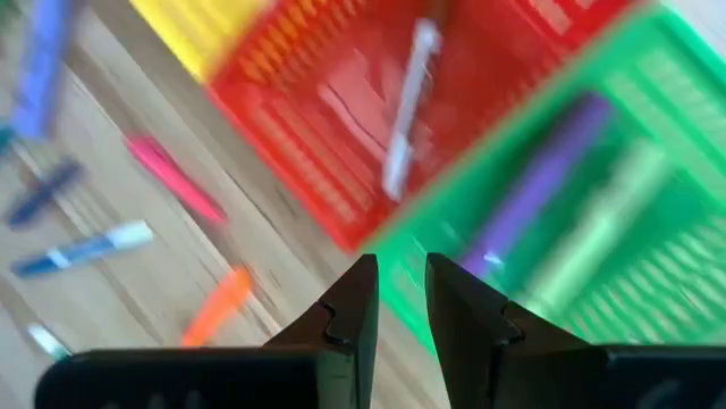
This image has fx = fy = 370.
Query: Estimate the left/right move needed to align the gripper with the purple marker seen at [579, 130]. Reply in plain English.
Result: Just about 0.087 metres to the right.
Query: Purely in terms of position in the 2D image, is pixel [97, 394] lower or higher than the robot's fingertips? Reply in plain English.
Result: Pixel [97, 394] is lower in the 2D image.
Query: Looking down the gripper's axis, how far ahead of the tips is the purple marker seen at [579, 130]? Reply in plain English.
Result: About 0.075 metres.
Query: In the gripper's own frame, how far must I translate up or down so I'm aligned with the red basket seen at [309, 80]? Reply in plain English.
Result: It's 0.048 metres up in the gripper's frame.
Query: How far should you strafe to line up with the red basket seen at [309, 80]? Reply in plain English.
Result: 0.046 metres to the left, roughly.
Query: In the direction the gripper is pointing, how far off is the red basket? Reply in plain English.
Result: Around 0.130 metres to go.
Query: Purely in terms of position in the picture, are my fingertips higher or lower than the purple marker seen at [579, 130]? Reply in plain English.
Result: The fingertips are lower in the picture.
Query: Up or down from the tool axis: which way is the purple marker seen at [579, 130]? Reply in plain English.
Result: It's up.
